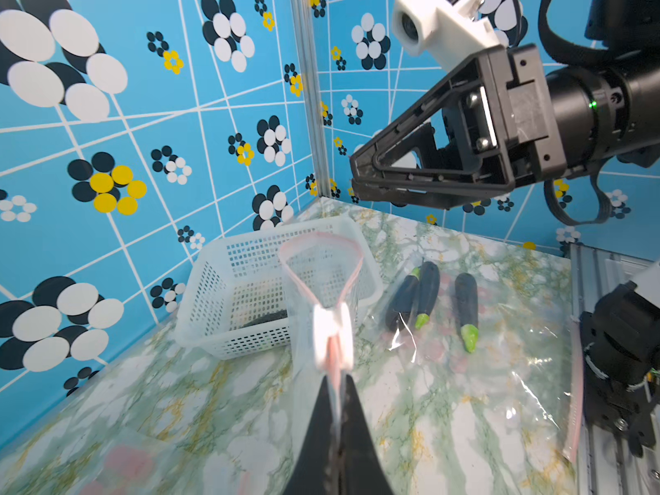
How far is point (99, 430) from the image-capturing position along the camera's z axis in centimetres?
45.9

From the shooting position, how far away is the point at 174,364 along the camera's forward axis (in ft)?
1.749

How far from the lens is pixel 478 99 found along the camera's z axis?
13.2 centimetres

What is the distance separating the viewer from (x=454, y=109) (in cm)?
14.6

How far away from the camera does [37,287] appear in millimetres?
455

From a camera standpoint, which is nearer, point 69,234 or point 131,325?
point 69,234

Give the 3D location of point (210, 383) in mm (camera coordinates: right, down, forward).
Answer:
(-209, 221, 497)

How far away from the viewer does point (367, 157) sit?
15.8 centimetres

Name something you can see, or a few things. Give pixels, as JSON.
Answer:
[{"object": "white slider", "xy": [331, 329]}]

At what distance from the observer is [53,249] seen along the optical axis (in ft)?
1.497

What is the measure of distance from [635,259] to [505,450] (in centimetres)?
55.3

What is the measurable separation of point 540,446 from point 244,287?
1.922 feet

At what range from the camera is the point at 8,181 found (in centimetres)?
39.5

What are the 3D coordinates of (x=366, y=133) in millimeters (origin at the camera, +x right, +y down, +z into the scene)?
(112, -330, 835)

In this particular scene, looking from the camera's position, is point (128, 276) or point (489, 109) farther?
point (128, 276)

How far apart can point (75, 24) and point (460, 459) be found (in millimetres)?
804

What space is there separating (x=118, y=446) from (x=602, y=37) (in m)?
0.684
